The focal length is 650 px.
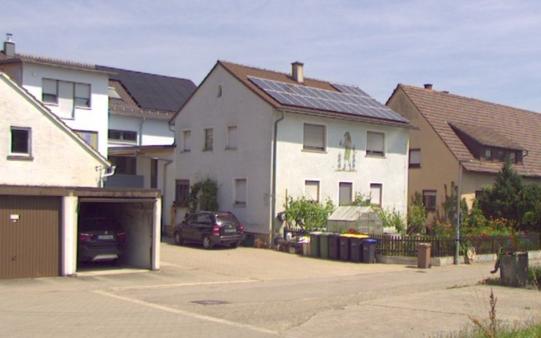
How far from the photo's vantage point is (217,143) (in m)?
34.9

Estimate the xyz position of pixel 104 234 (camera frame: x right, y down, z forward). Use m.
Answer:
(-5.19, 1.97, 20.37)

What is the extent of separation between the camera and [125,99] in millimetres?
41364

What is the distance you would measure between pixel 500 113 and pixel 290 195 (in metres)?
27.9

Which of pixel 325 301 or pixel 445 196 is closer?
pixel 325 301

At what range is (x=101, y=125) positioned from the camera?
38466 mm

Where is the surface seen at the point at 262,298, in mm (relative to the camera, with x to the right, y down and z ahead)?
(-191, 2984, 15485)

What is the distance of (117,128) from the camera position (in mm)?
39701

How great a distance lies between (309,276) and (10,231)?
30.0 ft

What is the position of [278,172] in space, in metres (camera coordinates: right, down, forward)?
(0.41, 0.20, 31.87)

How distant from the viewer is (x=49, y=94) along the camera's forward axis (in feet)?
121

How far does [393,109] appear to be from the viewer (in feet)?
127

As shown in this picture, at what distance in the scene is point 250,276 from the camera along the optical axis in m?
20.9

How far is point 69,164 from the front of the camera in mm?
24893

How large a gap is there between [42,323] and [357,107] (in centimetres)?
2707

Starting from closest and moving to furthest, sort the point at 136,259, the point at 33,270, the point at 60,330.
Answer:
the point at 60,330 → the point at 33,270 → the point at 136,259

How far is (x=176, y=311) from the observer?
43.2 feet

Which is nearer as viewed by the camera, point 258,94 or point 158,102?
point 258,94

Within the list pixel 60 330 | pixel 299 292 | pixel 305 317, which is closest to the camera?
pixel 60 330

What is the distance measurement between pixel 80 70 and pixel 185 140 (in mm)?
7067

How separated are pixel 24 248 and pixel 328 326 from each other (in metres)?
10.1

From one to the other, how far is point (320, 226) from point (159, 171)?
452 inches

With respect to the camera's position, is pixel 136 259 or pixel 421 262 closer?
pixel 136 259
